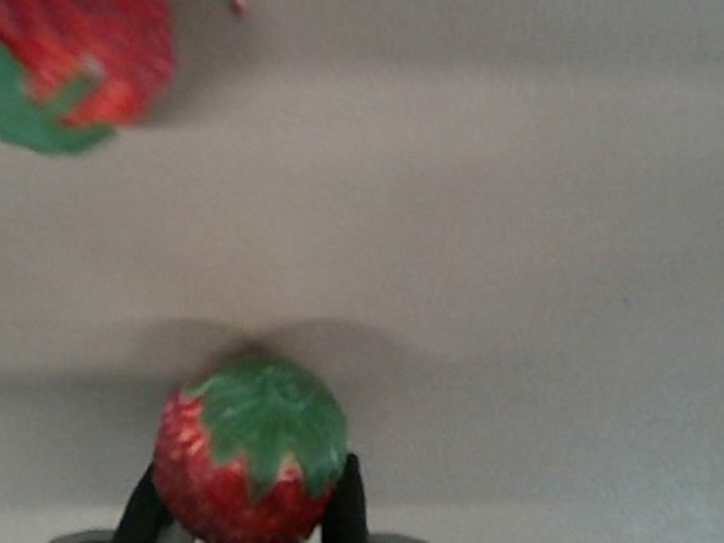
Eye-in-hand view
open gripper how much for the strawberry at (249, 455)?
around 33 mm
Report the depth value at the strawberry at (249, 455).
around 132 mm
